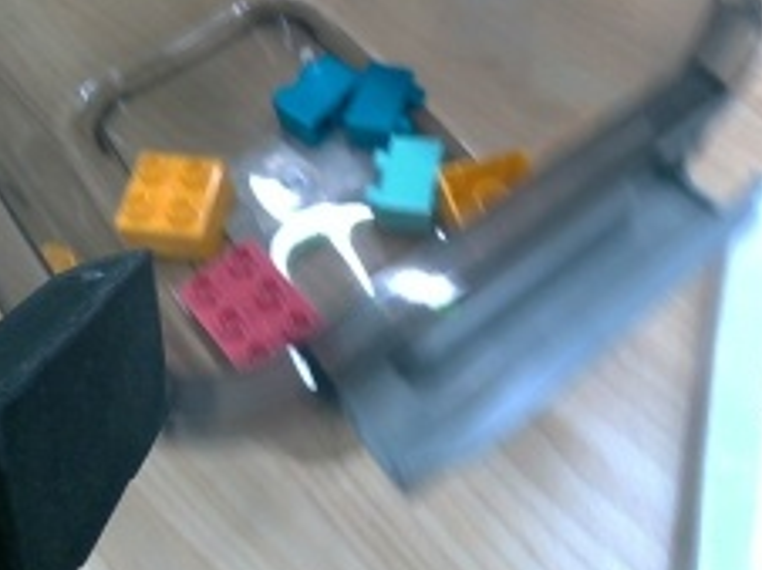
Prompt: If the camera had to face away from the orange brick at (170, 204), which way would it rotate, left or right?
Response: right

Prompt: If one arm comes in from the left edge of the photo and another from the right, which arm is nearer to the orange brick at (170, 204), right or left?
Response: left

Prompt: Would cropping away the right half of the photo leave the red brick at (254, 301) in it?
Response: yes

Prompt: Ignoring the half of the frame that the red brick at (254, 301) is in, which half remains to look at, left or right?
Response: right

